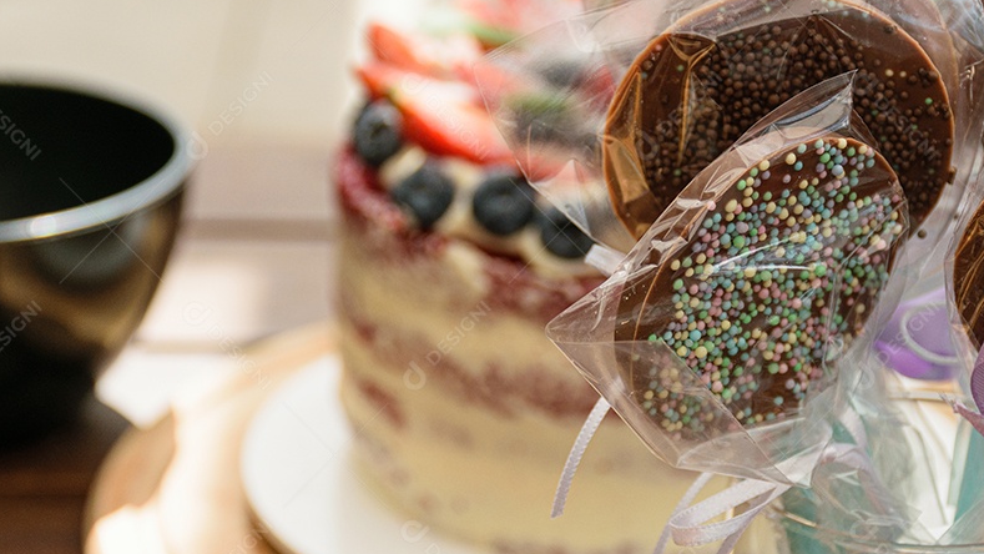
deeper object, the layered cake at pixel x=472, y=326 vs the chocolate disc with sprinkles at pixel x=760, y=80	The layered cake
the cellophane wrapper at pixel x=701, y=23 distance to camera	47 cm
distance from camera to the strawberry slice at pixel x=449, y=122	66 cm
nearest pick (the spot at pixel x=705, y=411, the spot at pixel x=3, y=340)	The spot at pixel x=705, y=411
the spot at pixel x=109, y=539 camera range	63 cm
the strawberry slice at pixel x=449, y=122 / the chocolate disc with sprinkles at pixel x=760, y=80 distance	19 cm
